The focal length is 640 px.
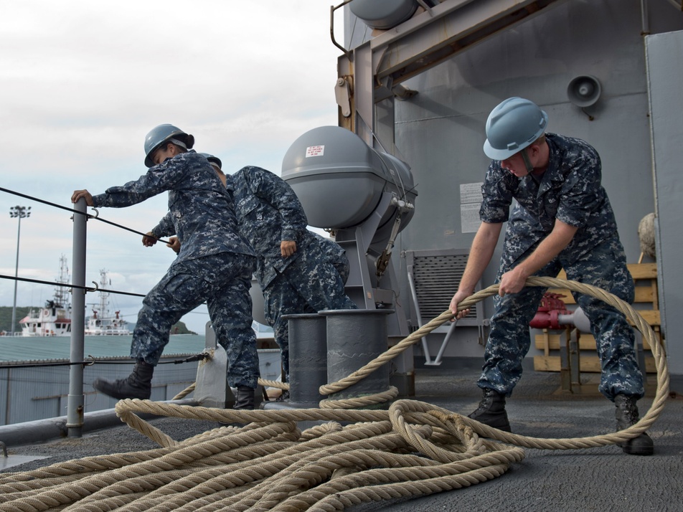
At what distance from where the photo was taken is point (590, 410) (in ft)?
12.2

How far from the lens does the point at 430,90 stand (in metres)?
7.43

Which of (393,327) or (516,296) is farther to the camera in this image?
(393,327)

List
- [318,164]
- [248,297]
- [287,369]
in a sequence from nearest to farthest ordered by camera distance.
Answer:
[248,297] < [287,369] < [318,164]

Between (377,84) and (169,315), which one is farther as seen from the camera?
(377,84)

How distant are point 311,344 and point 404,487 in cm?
153

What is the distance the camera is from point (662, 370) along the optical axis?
8.16 ft

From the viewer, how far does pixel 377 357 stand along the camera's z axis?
293 cm

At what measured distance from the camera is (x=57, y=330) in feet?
176

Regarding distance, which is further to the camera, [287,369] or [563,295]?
[563,295]

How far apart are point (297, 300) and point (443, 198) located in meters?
3.32

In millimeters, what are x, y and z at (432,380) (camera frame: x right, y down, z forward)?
(844, 1158, 5977)

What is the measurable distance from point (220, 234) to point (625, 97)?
4882 mm

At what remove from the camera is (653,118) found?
4.25 metres

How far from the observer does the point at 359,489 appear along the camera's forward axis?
1.62 metres

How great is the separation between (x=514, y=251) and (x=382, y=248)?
8.93ft

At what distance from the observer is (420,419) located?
225 centimetres

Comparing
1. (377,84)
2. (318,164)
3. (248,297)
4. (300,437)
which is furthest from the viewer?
(377,84)

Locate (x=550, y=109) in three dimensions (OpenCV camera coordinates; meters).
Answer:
(2.22, -1.56, 6.82)

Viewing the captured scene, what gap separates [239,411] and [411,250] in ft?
17.7

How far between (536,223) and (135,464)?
1.98m

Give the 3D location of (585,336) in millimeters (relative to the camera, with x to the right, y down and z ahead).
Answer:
(2109, 697, 5536)

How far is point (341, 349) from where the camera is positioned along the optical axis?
9.50 ft
